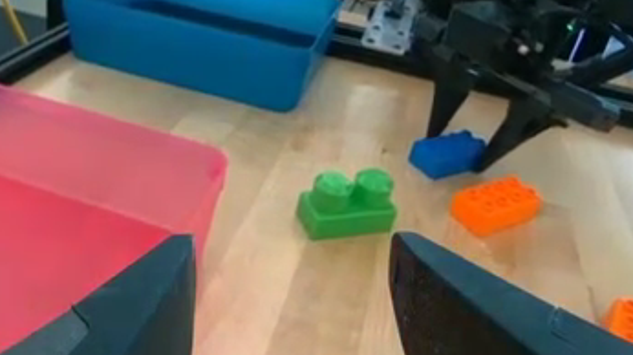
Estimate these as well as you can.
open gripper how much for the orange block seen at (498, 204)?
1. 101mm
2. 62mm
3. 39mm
3. 39mm

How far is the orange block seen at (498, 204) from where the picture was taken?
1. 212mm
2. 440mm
2. 440mm

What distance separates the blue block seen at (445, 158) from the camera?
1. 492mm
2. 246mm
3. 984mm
1. 492mm

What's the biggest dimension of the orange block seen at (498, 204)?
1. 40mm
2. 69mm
2. 69mm

